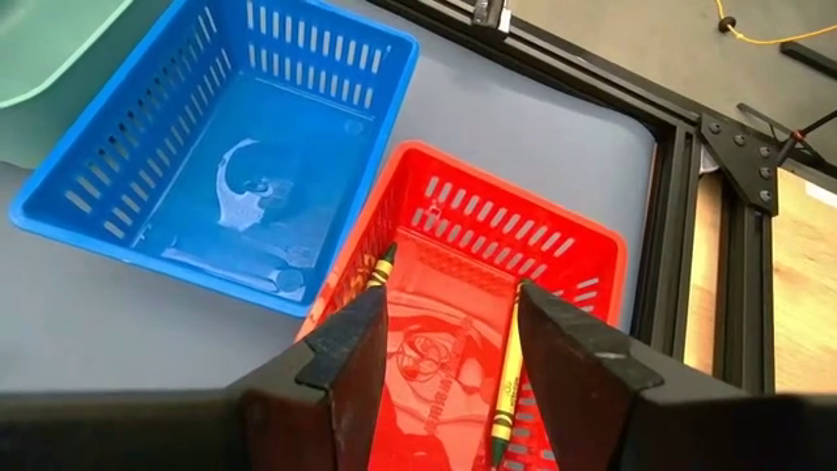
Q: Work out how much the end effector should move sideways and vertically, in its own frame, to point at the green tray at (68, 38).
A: left 20.5 cm and up 7.5 cm
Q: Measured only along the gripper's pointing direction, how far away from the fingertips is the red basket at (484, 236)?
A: 10.8 cm
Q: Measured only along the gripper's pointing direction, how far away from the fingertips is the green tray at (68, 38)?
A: 16.2 cm
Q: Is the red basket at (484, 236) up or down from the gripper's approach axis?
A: down
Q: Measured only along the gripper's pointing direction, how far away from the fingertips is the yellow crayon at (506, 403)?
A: 6.3 cm
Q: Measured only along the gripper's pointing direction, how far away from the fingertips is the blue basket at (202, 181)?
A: 12.0 cm
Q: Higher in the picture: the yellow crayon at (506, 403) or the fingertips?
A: the fingertips
